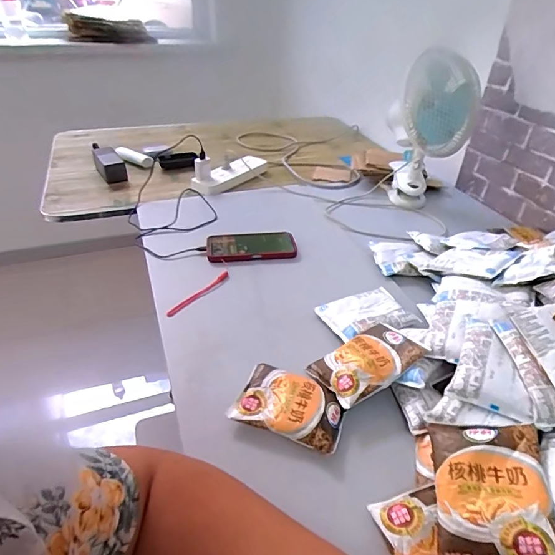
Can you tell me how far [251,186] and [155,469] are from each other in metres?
0.842

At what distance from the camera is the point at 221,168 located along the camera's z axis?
1.091 m

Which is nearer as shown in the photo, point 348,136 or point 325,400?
point 325,400

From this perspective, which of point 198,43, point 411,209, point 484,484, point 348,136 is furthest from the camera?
point 198,43

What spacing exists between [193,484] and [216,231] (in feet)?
1.881

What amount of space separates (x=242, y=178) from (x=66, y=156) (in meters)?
0.582

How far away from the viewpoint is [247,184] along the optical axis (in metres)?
1.084

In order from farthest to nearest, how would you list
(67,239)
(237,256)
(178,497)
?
(67,239)
(237,256)
(178,497)

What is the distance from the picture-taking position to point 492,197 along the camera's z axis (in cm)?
101.1

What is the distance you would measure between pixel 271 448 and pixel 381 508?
4.96 inches

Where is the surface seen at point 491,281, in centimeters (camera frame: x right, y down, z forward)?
(31.6, 0.6, 61.4)

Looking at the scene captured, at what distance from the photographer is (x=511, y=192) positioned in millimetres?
954

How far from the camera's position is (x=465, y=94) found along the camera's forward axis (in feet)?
2.927

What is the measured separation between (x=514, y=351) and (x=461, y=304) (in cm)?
12.2

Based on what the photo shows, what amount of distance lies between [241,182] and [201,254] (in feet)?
1.196

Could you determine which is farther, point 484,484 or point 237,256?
point 237,256

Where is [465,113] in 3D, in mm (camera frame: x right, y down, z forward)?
(412, -360, 911)

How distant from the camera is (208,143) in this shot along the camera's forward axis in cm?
144.9

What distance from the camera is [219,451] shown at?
18.16 inches

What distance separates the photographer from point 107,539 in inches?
11.36

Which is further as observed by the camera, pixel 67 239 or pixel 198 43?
pixel 67 239

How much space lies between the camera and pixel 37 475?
277mm

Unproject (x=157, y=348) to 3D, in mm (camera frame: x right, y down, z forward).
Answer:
(-541, 319, 1867)
